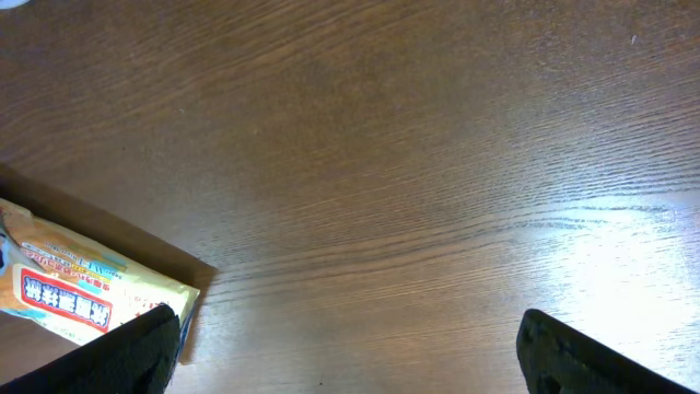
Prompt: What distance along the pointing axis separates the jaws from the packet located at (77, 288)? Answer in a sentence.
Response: The approach depth from the fingertips to the packet located at (77, 288) is about 178 millimeters.

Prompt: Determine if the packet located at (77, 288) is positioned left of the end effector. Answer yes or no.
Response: yes

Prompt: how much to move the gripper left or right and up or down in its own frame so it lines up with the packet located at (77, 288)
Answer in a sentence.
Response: In the gripper's own frame, pointing the fingers straight at the packet located at (77, 288) calls for a shift of 242 millimeters left and 135 millimeters down.

